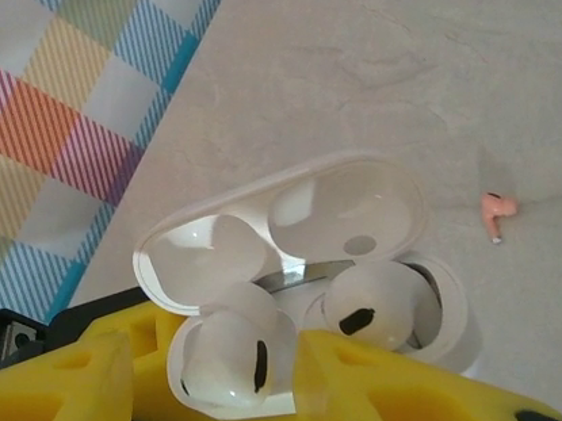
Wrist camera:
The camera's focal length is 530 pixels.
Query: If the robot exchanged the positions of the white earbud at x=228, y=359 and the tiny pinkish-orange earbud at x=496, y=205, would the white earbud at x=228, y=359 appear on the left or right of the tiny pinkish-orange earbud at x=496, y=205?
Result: right
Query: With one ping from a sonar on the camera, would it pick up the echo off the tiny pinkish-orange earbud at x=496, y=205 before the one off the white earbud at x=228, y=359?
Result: no
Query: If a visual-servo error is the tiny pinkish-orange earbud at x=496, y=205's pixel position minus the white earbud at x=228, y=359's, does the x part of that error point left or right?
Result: right
